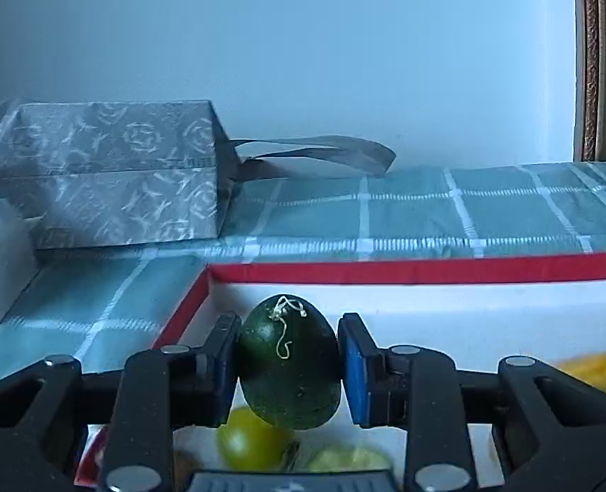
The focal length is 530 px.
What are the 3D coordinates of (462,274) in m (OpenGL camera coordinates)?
(0.099, -0.019, -0.317)

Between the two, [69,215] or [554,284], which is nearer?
[554,284]

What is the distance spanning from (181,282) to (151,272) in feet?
0.109

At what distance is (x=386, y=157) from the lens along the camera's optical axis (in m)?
0.546

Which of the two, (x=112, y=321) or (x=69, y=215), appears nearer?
(x=112, y=321)

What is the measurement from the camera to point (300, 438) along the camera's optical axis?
0.242 m

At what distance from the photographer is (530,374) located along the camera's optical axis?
90 millimetres

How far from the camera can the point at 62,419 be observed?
0.078 m

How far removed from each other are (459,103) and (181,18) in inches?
15.50

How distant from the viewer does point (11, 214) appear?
375mm

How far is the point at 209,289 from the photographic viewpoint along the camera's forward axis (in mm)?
339

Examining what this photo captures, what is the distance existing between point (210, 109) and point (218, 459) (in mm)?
275

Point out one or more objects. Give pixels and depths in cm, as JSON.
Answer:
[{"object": "grey patterned gift bag", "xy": [104, 172], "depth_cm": 42.7}, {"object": "red-rimmed white tray", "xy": [436, 269], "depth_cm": 32.0}, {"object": "dark green oval fruit", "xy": [287, 360], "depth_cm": 12.3}]

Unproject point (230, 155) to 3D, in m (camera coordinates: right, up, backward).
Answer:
(-0.071, 0.087, -0.506)

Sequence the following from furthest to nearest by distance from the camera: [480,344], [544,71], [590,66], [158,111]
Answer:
[544,71]
[590,66]
[158,111]
[480,344]

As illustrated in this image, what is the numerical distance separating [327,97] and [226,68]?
14.3 centimetres

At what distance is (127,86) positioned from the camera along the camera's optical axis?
69.7cm

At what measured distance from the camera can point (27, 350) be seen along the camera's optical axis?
315mm
